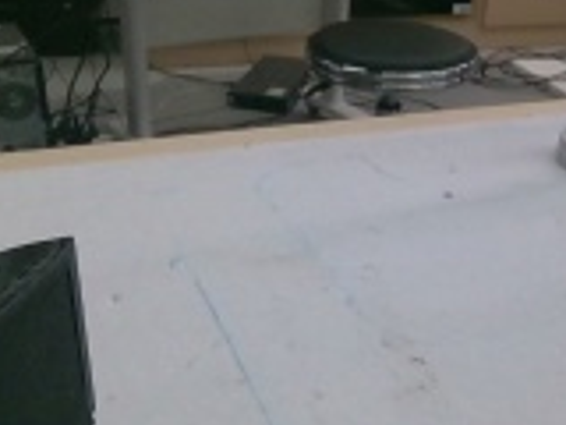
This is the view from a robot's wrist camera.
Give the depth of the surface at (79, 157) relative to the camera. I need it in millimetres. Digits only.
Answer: 451
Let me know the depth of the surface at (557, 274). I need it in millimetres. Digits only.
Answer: 330
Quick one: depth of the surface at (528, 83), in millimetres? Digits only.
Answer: 2487
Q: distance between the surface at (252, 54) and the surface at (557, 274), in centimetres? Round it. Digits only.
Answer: 191
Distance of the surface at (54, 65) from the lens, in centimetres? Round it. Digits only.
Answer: 258
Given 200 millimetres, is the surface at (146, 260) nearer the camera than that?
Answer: no
